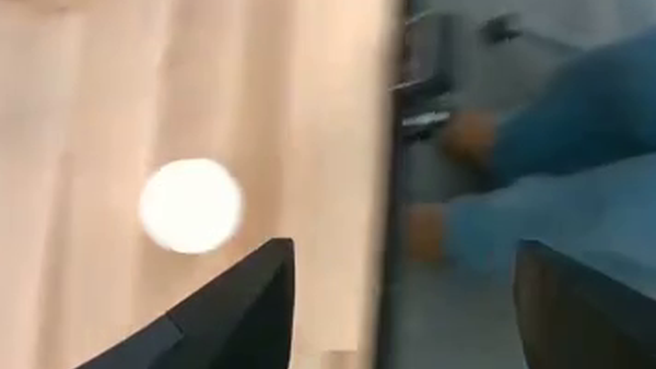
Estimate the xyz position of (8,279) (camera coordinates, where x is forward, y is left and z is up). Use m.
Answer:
(0.323, 0.169, -0.050)

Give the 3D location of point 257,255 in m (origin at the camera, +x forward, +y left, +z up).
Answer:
(0.098, 0.011, -0.011)

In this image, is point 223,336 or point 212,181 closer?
point 223,336

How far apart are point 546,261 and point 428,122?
0.287 m

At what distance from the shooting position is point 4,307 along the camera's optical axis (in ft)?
1.055

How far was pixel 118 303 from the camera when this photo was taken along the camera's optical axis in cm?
33.9

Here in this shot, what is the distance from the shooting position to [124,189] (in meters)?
0.342

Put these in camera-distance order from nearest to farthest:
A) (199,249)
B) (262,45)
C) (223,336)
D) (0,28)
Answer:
1. (223,336)
2. (199,249)
3. (0,28)
4. (262,45)

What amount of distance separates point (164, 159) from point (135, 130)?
0.023m

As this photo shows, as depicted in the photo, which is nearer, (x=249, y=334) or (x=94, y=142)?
(x=249, y=334)

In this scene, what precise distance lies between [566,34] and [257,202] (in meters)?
1.214

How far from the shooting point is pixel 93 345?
334 mm

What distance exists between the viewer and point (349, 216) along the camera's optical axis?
1.252ft

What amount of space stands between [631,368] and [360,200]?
318mm

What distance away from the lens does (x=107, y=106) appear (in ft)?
1.120

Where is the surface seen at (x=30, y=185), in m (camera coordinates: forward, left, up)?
(0.328, 0.161, 0.000)

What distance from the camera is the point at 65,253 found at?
0.331 meters

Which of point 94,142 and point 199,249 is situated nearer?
point 199,249

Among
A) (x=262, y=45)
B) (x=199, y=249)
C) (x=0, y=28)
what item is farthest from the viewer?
(x=262, y=45)

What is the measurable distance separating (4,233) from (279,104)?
16.7cm

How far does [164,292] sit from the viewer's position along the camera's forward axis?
0.346 metres

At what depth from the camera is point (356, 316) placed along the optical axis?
14.97 inches

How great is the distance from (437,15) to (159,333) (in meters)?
0.310
